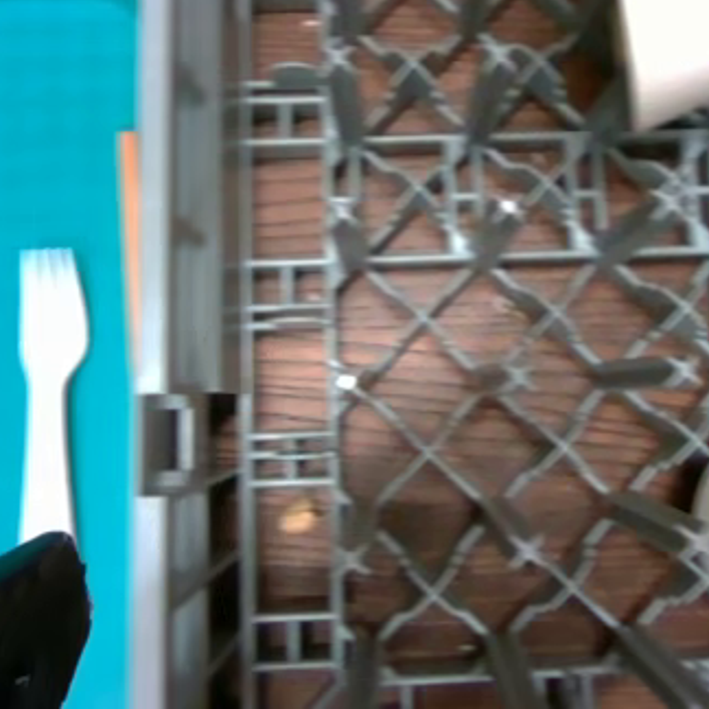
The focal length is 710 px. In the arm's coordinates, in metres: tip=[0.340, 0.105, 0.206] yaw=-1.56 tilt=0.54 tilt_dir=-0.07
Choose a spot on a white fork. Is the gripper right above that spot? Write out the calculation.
White fork: pixel (55, 335)
Going straight down, the gripper lands at: (400, 447)
Gap right in the image ~ -0.146 m
Gap up in the image ~ 0.046 m
Image right, in the arm's axes = (cos(yaw), sin(yaw)) = (cos(-1.56), sin(-1.56)) = (0.011, -1.000)
Image up, in the arm's axes = (-sin(yaw), cos(yaw)) = (1.000, 0.011)
Move = gap right * image right + gap up * image up = -0.146 * (0.011, -1.000) + 0.046 * (1.000, 0.011) = (0.044, 0.147) m
Goal = tip + move = (0.340, 0.105) + (0.044, 0.147) = (0.384, 0.252) m
Distance to move = sqrt(0.044**2 + 0.147**2) = 0.153 m
Lined up (within 0.02 m)? 0.153 >= 0.02, so no
